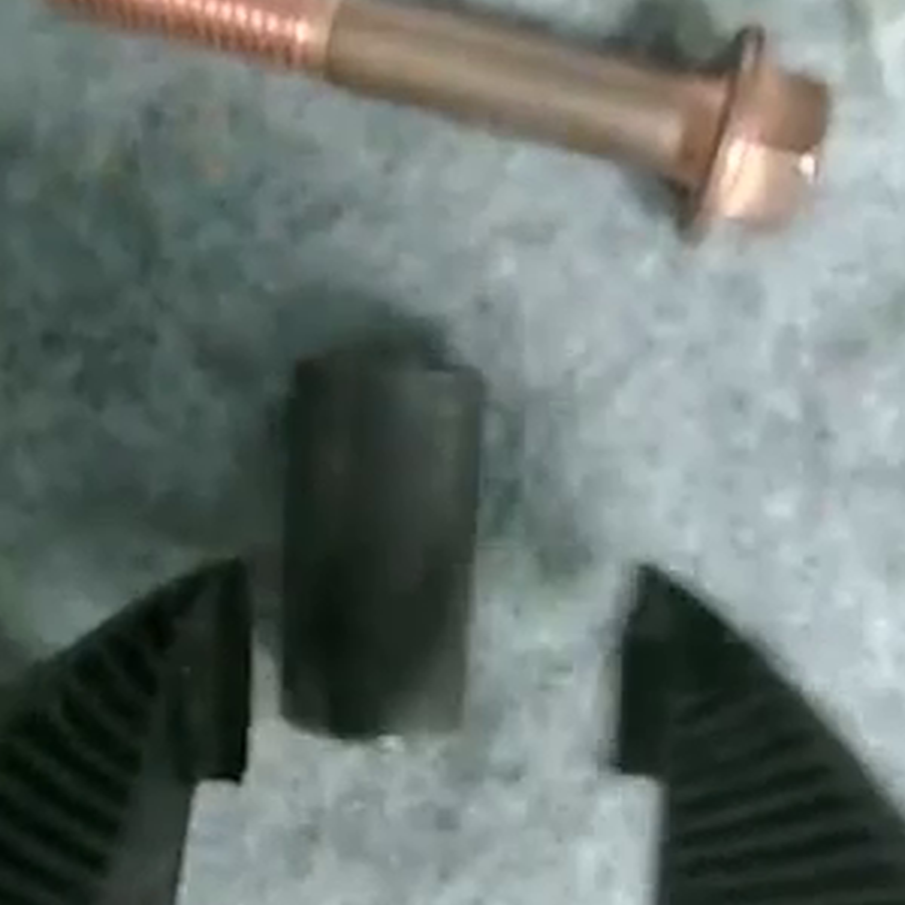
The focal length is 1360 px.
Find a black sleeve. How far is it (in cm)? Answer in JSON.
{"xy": [381, 532], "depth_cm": 12.0}
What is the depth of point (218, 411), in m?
0.132
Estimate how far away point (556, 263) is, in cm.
13.0
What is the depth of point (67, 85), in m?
0.131
